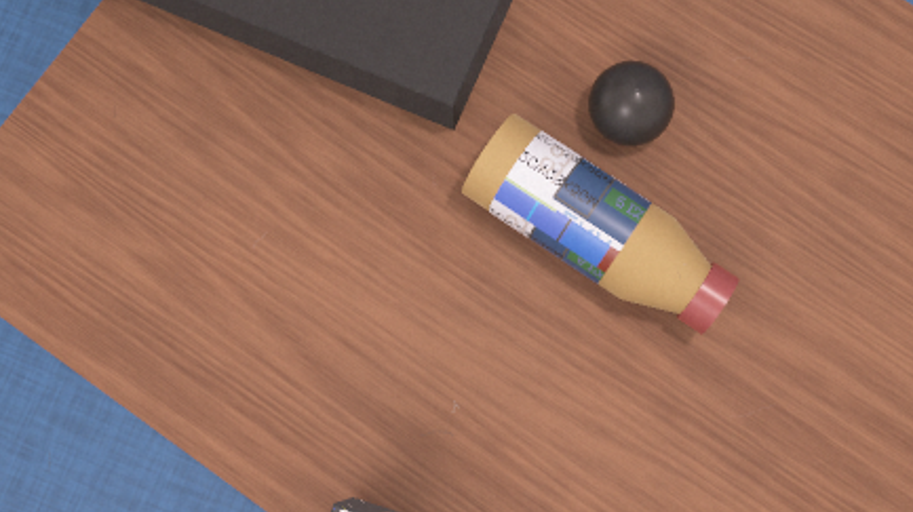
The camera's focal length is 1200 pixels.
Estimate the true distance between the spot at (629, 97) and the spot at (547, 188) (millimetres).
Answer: 57mm
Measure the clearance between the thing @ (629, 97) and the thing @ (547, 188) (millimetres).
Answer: 16mm
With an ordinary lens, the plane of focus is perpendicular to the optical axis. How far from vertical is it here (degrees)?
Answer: 80°
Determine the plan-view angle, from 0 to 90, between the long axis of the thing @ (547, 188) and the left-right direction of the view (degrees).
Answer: 35°
